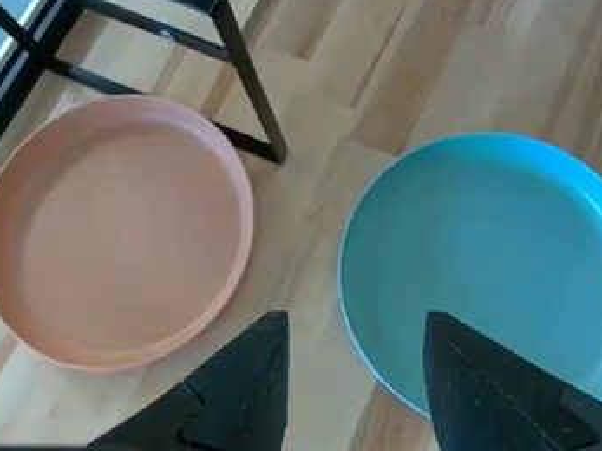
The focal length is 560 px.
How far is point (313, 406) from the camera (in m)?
0.346
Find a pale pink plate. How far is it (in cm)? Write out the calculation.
Location: (118, 219)
Edges: (55, 120), (178, 346)
Apparent size = √((178 − 55)² + (346 − 120)²) = 257 px
Actual size ≈ 18.1 cm
Depth = focal length × actual size / apparent size = 560 × 18.1 / 257 = 39.4 cm
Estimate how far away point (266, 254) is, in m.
0.375
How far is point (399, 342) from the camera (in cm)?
34.5
